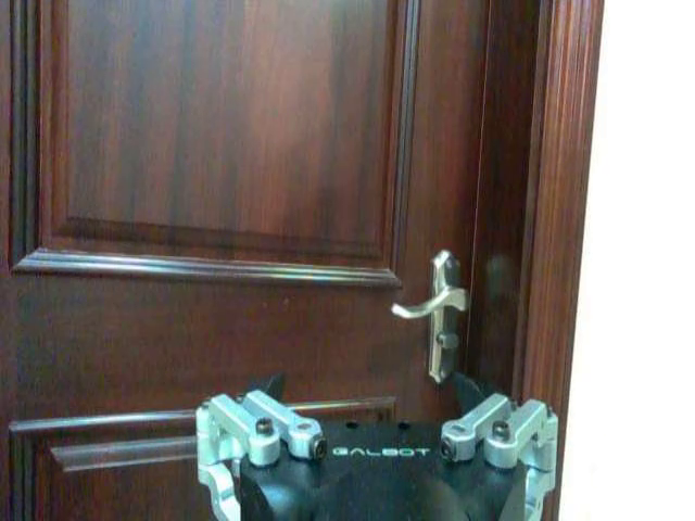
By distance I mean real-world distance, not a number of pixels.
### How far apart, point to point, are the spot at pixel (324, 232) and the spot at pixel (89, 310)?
28.3cm

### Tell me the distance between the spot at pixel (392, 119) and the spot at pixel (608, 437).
48.7cm

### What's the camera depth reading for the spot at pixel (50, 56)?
37.2cm

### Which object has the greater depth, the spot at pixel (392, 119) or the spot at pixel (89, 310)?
the spot at pixel (392, 119)

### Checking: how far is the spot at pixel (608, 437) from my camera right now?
53.7cm

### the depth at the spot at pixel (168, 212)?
41.8cm

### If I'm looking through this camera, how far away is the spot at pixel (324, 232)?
47.8cm

